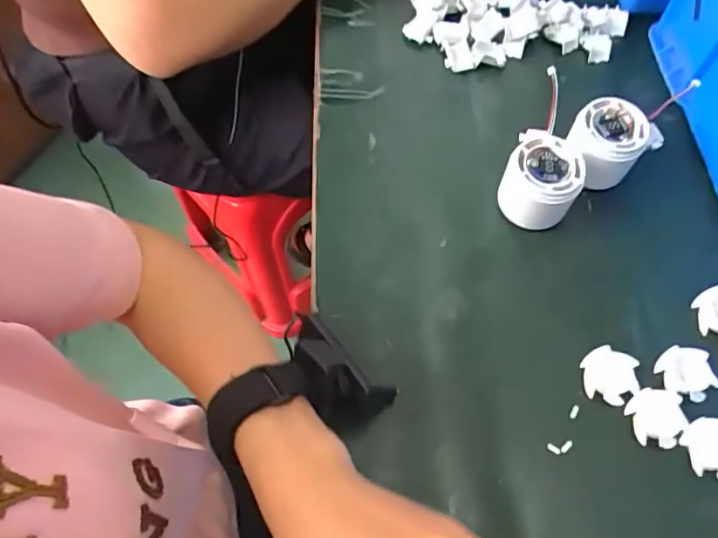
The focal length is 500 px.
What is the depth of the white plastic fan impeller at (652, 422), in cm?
35.8
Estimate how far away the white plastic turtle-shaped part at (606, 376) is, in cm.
36.4
